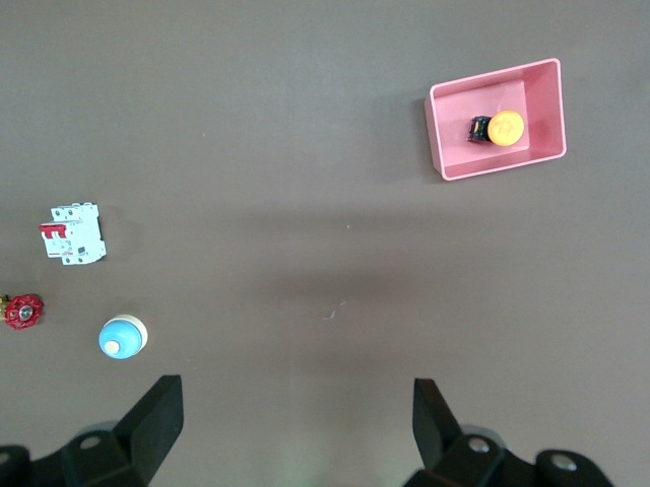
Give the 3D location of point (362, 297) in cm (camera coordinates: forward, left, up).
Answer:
(57.2, -5.0, -7.7)

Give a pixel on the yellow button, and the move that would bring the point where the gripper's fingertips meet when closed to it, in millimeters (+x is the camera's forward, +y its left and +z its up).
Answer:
[505, 128], offset (272, -209, 190)

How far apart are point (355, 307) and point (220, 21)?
0.42 meters

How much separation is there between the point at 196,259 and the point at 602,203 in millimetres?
571

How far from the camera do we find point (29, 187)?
545mm

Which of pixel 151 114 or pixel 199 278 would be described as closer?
pixel 151 114

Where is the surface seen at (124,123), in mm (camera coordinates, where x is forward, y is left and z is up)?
(522, 272, 163)

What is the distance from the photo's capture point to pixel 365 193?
1.762 feet

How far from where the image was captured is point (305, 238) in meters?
0.55

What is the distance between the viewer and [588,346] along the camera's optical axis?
0.58 meters

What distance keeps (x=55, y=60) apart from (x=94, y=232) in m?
0.23

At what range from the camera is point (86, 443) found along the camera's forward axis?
104 mm

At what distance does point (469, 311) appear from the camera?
573 millimetres

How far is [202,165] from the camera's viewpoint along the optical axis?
0.53 meters

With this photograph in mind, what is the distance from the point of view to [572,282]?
559 mm

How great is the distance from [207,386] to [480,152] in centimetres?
52.9

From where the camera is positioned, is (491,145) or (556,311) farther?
(556,311)

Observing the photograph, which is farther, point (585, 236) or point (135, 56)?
point (585, 236)
